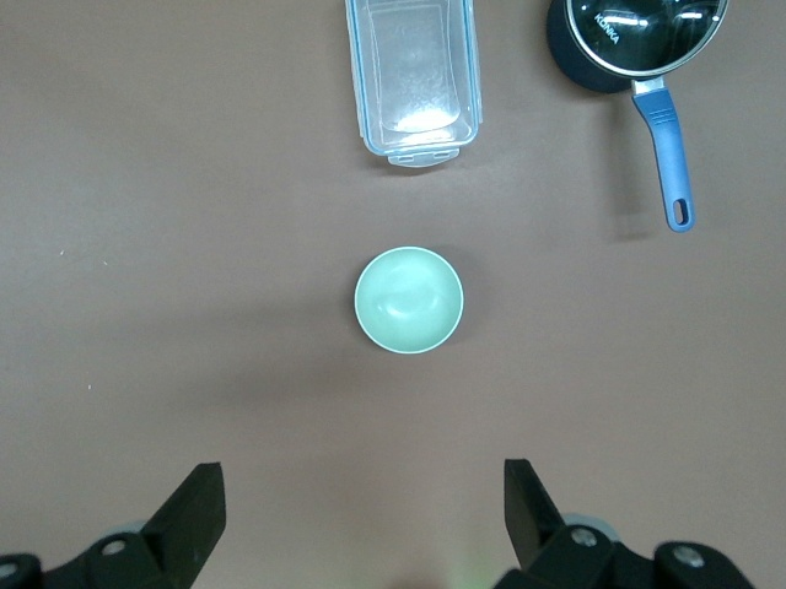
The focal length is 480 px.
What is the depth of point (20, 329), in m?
0.643
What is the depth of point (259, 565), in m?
0.686
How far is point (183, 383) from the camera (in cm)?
65.1
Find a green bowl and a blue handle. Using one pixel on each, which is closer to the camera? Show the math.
Green bowl: at (408, 293), depth: about 62.4 cm
Blue handle: at (656, 104), depth: about 52.1 cm
Comparison: 52.1 < 62.4
Answer: blue handle
